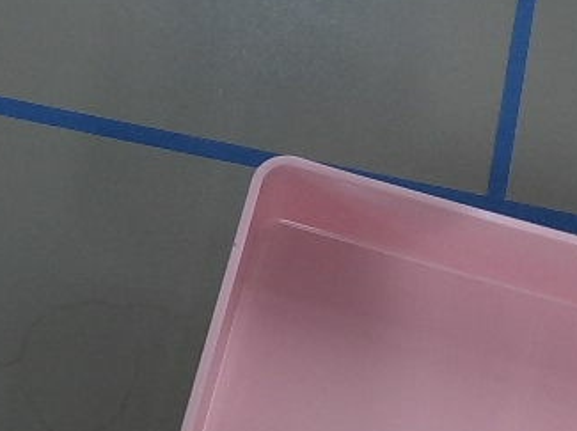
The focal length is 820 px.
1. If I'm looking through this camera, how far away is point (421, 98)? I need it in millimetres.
462 millimeters
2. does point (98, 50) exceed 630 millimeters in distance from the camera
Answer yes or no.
No
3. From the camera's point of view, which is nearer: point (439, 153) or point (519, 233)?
Point (519, 233)
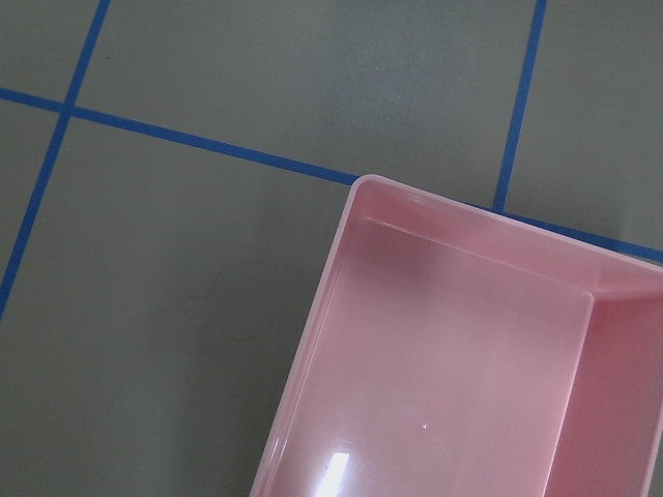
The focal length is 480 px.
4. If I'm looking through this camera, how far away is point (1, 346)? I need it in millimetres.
414 millimeters
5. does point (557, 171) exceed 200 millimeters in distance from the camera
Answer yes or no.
Yes
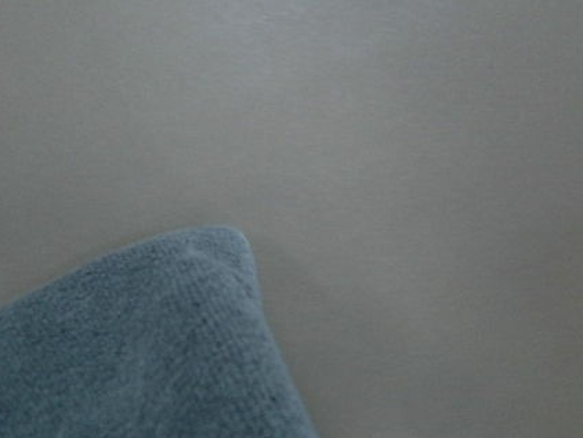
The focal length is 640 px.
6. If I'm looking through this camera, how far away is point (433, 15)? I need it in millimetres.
245 millimeters
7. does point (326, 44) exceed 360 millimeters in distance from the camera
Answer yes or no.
No
